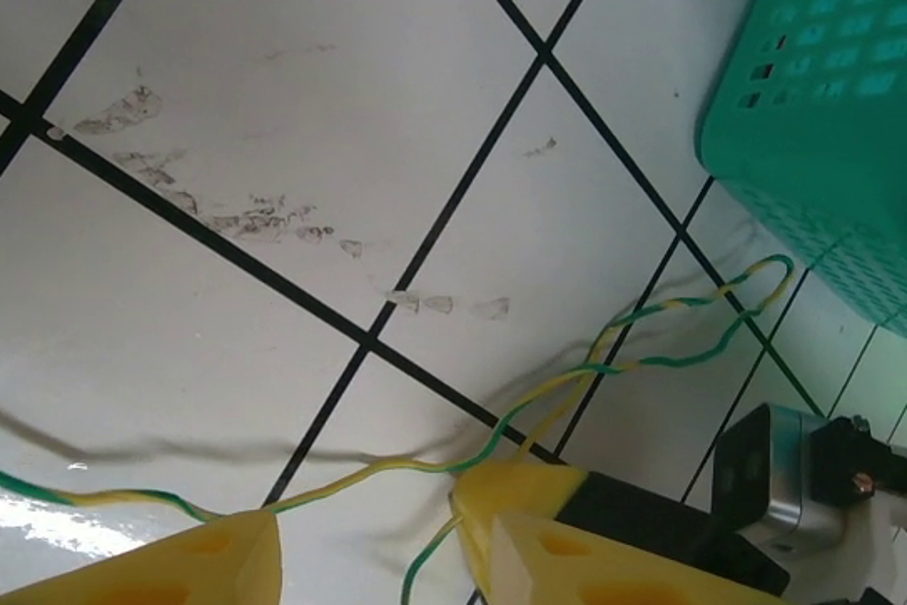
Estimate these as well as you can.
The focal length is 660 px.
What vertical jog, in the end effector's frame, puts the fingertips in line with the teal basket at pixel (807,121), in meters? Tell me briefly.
0.033 m up in the wrist view.

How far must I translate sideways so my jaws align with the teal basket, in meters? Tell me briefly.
Just about 0.129 m right.

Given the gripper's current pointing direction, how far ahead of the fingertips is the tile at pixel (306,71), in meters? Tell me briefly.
That'd be 0.097 m.

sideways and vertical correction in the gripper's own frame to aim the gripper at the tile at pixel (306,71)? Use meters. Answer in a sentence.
It's 0.019 m left and 0.051 m up in the gripper's frame.

